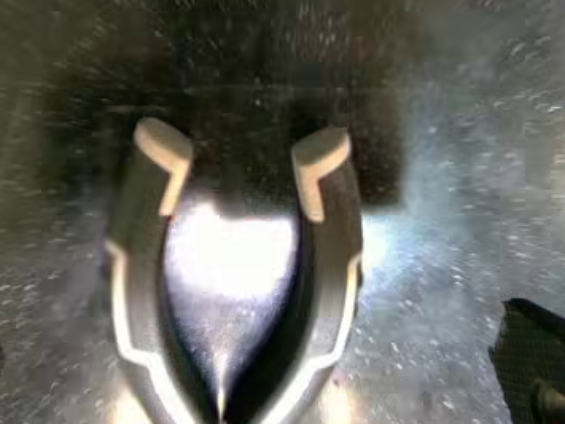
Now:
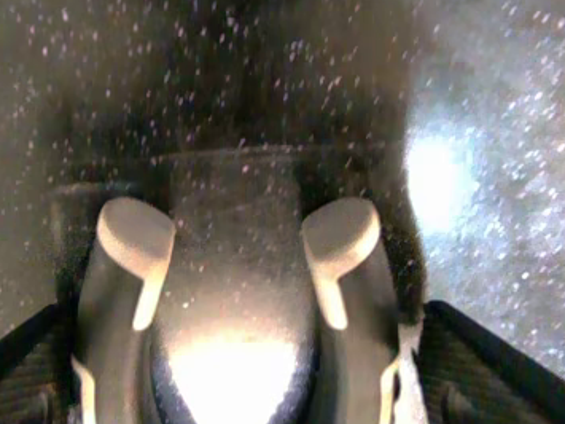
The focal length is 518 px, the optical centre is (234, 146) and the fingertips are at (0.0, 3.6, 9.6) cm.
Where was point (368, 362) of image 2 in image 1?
[338, 248]
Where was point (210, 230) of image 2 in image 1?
[227, 150]
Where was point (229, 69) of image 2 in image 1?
[252, 22]
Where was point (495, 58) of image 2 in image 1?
[450, 29]
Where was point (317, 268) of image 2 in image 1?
[301, 171]
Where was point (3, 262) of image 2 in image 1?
[58, 166]
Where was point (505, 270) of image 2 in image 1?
[453, 200]
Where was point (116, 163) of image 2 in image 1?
[158, 90]
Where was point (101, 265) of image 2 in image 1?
[135, 168]
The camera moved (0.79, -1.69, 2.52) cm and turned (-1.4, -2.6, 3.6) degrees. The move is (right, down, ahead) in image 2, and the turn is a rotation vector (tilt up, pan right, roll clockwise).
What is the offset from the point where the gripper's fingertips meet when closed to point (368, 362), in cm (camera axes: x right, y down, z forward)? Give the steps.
In image 1: (338, 248)
Lens distortion: small
Corrected for the turn = (338, 248) rotated by (1.4, 2.6, -3.6) degrees = (368, 228)
Parallax in y = 228 − 362 = -134 px
Pixels from centre = 228 − 146 = 82 px
Depth = (focal length × move down − pixels from centre × move ahead) / parallax = (518 × (-1.69) − 82 × 2.52) / (-134) = (-875.42 − 206.64) / (-134) = -1082.06 / (-134) = 8.1 cm
Right of the camera = (x − centre x) × depth / focal length = (368 − 234) × 8.1 / 518 = 2.1 cm
Down from the camera = (y − centre y) × depth / focal length = (362 − 146) × 8.1 / 518 = 3.4 cm
From the fingertips = (right, down, depth) − fingertips = (2.1, 3.4, 8.1) − (0.0, 3.6, 9.6) = (2.1, -0.2, -1.5) cm
If I closed now, would that point be between the fingertips? maybe
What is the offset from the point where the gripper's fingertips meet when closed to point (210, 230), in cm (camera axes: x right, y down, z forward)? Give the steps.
In image 1: (227, 150)
Lens distortion: small
Corrected for the turn = (227, 150) rotated by (1.4, 2.6, -3.6) degrees = (250, 137)
Parallax in y = 137 − 230 = -93 px
Pixels from centre = 137 − 146 = -9 px
Depth = (focal length × move down − pixels from centre × move ahead) / parallax = (518 × (-1.69) − (-9) × 2.52) / (-93) = (-875.42 − (-22.68)) / (-93) = -852.74 / (-93) = 9.2 cm
Right of the camera = (x − centre x) × depth / focal length = (210 − 234) × 9.2 / 518 = -0.4 cm
Down from the camera = (y − centre y) × depth / focal length = (230 − 146) × 9.2 / 518 = 1.5 cm
From the fingertips = (right, down, depth) − fingertips = (-0.4, 1.5, 9.2) − (0.0, 3.6, 9.6) = (-0.4, -2.1, -0.4) cm
If I closed now, would that point be between the fingertips? no
